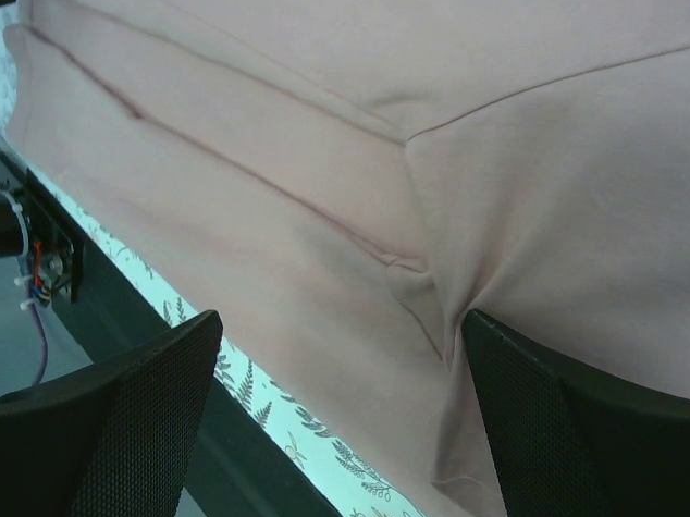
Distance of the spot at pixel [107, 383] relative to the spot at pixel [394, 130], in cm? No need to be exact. 13 cm
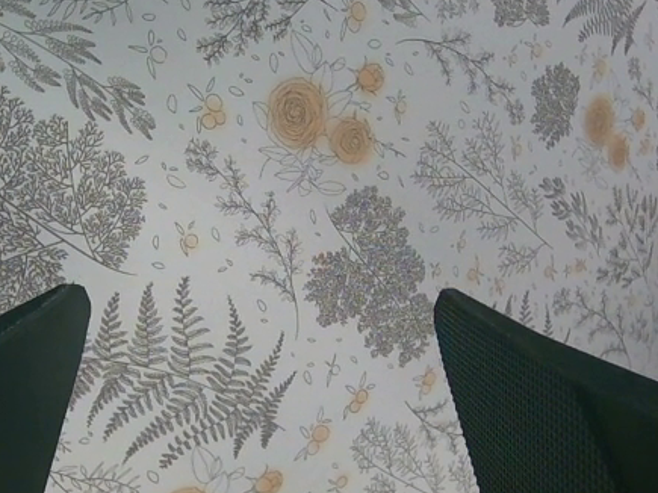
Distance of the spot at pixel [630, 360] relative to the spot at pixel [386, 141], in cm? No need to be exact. 37 cm
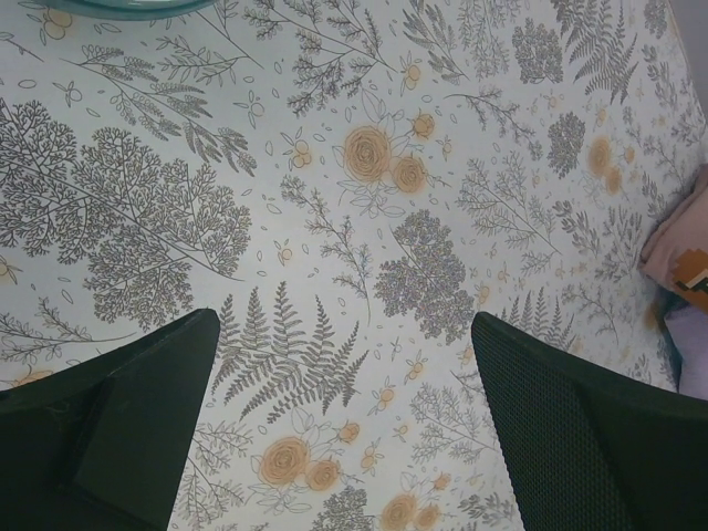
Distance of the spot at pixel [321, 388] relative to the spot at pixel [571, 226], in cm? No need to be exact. 31 cm
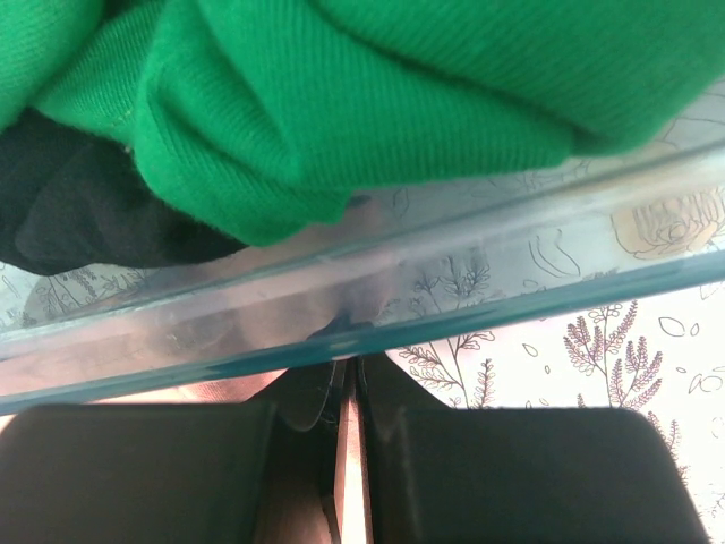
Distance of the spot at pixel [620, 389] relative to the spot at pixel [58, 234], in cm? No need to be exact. 16 cm
